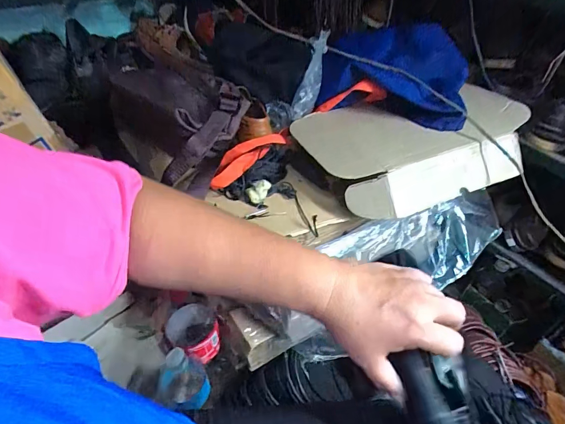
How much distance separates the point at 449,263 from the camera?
655 millimetres

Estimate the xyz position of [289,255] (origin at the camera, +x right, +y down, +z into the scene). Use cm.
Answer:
(0.6, 3.7, 30.1)

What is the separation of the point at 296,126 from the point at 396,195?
20.1 cm

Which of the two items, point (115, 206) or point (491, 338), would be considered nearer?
point (115, 206)

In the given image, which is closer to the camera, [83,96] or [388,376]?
[388,376]

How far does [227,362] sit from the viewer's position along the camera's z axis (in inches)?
31.48

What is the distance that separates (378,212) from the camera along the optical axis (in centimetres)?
52.1

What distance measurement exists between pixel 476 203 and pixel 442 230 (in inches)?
4.74

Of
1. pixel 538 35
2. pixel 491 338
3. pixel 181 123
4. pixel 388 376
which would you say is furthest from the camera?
pixel 491 338

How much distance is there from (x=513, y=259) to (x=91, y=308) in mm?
803

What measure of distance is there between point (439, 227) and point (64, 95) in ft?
2.784

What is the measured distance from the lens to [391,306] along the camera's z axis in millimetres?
299

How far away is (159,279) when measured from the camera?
30.9cm

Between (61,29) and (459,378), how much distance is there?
108.6 centimetres

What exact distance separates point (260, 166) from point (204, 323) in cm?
33.8

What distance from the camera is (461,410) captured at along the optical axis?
1.016ft

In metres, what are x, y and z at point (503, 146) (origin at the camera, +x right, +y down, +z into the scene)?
(0.350, -0.104, 0.570)

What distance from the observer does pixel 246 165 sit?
55.0 centimetres

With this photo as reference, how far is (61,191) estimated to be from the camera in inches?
9.44

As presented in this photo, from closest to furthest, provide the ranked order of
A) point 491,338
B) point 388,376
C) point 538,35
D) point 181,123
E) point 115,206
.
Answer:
point 115,206 → point 388,376 → point 181,123 → point 538,35 → point 491,338

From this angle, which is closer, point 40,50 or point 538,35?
point 538,35

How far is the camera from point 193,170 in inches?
23.40

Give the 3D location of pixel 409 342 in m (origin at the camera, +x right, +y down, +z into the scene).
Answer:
(0.104, 0.107, 0.295)
